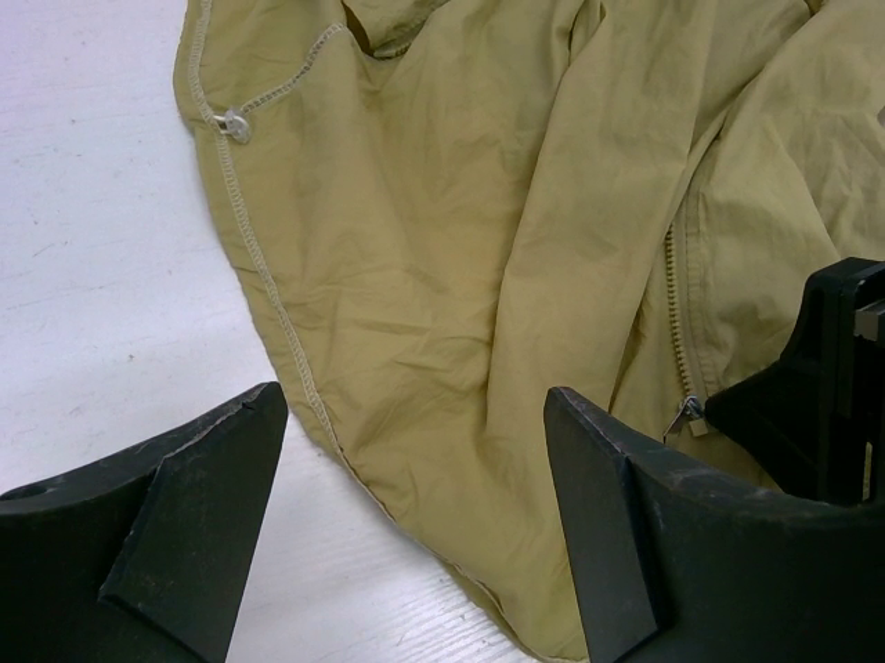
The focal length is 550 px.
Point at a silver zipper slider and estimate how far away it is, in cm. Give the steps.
Pixel: (231, 123)
Edge pixels: (226, 112), (243, 143)
Span in the image = √((243 − 226)² + (143 − 112)²) = 35 px
Physical span ≈ 1.9 cm
Depth = focal length × physical span ÷ span in the image = 550 × 1.9 ÷ 35 = 29.9 cm
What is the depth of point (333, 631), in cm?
22.8
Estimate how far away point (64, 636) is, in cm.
6.8
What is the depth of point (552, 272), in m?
0.27
